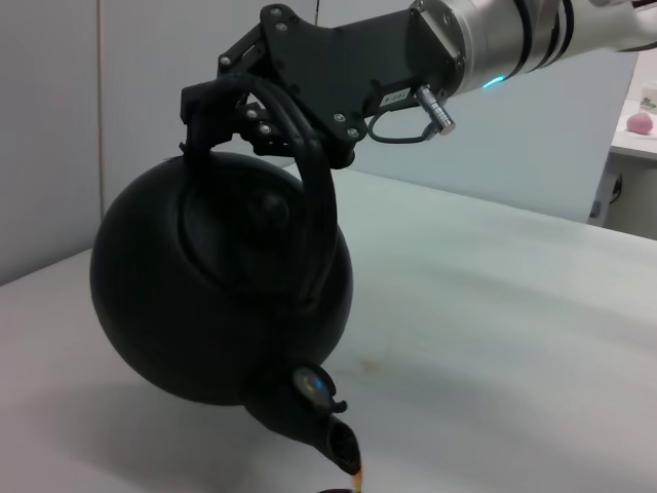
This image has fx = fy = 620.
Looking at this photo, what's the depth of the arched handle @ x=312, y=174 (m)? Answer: Estimated at 0.258 meters.
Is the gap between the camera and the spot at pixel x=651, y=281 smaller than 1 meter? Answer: Yes
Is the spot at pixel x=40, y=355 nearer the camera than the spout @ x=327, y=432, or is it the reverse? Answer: The spout @ x=327, y=432 is the nearer one.
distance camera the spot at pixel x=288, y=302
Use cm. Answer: 27.2 centimeters from the camera.
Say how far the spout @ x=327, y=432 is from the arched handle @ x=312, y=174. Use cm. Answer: Looks like 10.5 centimeters.
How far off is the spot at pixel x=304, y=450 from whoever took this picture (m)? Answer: Its depth is about 0.339 meters.
